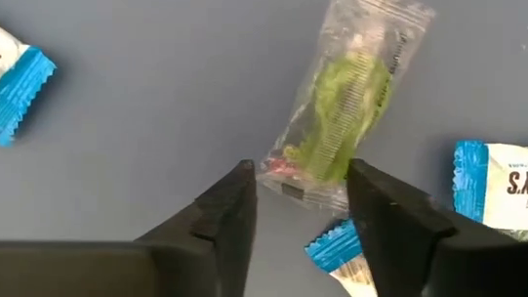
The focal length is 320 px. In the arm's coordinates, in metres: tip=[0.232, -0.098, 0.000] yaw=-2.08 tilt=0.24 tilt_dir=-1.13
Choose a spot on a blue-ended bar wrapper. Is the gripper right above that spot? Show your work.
Blue-ended bar wrapper: pixel (5, 68)
Going straight down, the gripper lands at: (297, 176)
Offset right in the picture ≈ -0.089 m
Offset up in the picture ≈ 0.038 m
Picture right, in the arm's axes = (cos(yaw), sin(yaw)) = (cos(-2.08), sin(-2.08)) = (-0.487, -0.873)
Picture up, in the arm's axes = (-sin(yaw), cos(yaw)) = (0.873, -0.487)
Move = offset right · picture right + offset up · picture up = -0.089 · (-0.487, -0.873) + 0.038 · (0.873, -0.487) = (0.077, 0.059) m
New position = tip + move = (0.232, -0.098) + (0.077, 0.059) = (0.309, -0.039) m
Distance to move = √(0.077² + 0.059²) = 0.097 m
Lined up (within 0.02 m)? 0.097 ≥ 0.02, so no
